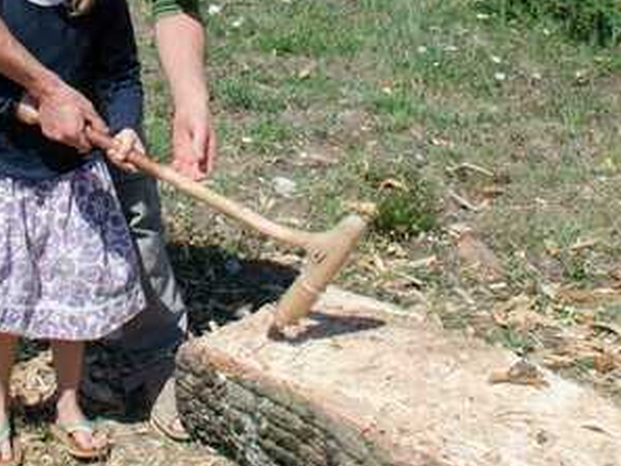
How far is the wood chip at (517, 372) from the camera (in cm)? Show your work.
Opposite edges: (491, 375), (546, 378)
True size ≈ 11.9 cm
Size in pixels = √((546 - 491)² + (378 - 375)²) = 55 px
Focal length ≈ 1330 px
Distance = focal length · true size / size in pixels = 1330 · 11.9 / 55 = 287.8 cm
